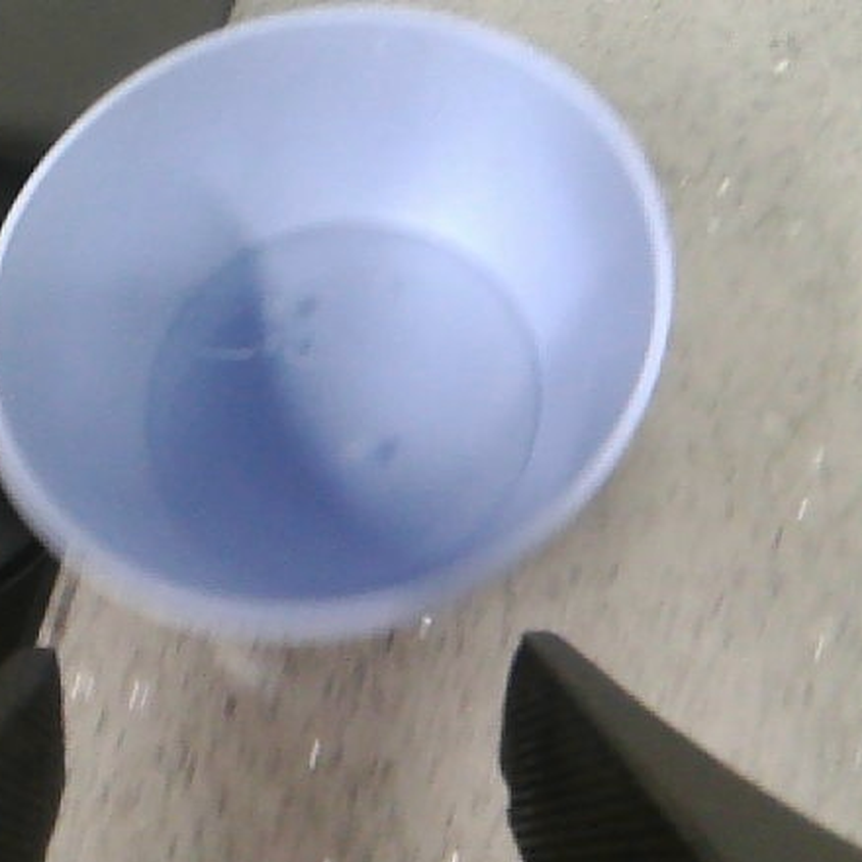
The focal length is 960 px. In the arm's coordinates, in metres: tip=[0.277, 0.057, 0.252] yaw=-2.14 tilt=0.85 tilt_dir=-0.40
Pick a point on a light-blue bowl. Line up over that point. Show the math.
Light-blue bowl: pixel (320, 334)
Spot straight below the gripper: (400, 823)
Offset right in the image: about -0.010 m
Offset up in the image: about 0.125 m
Image right, in the arm's axes = (cos(yaw), sin(yaw)) = (cos(-2.14), sin(-2.14)) = (-0.539, -0.842)
Image up, in the arm's axes = (-sin(yaw), cos(yaw)) = (0.842, -0.539)
Move = offset right * image right + offset up * image up = -0.010 * (-0.539, -0.842) + 0.125 * (0.842, -0.539) = (0.111, -0.059) m
Target = tip + move = (0.277, 0.057) + (0.111, -0.059) = (0.388, -0.002) m
Length of the move = sqrt(0.111^2 + (-0.059)^2) = 0.126 m
Already lined up (within 0.02 m)? 0.126 >= 0.02, so no
